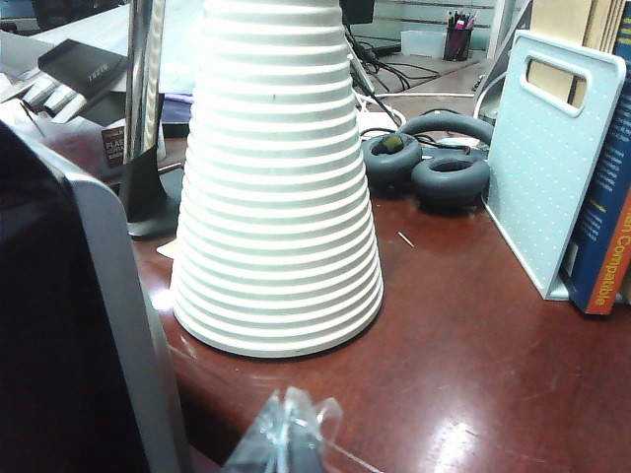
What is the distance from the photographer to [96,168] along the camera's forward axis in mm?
528

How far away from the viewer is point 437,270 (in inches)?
15.65

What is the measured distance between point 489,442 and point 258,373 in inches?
5.65

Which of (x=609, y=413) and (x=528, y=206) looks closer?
(x=609, y=413)

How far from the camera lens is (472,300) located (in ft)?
1.18

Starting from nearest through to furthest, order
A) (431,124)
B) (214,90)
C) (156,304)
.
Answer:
1. (214,90)
2. (156,304)
3. (431,124)

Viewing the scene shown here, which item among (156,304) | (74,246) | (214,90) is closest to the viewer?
(74,246)

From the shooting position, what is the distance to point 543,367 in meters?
0.30

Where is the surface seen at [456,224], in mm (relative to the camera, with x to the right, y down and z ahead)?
(141, -14, 474)

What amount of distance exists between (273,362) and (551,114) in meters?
0.29

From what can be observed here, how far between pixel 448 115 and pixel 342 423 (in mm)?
495

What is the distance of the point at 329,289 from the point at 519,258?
0.21 metres

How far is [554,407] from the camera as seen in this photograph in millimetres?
271

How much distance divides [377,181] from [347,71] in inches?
10.67

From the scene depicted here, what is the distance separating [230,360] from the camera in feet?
1.00

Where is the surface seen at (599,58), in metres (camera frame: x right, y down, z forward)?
(0.183, -0.119, 0.297)

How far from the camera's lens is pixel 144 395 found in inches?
7.82

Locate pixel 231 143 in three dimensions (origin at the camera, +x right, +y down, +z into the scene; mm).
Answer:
(-54, -55, 261)

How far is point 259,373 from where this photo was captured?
0.29m

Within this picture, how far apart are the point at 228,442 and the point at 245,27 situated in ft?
0.78

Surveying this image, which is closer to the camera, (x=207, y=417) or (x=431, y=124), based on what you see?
(x=207, y=417)

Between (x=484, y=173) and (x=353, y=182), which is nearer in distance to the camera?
(x=353, y=182)

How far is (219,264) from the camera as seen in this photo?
0.942ft
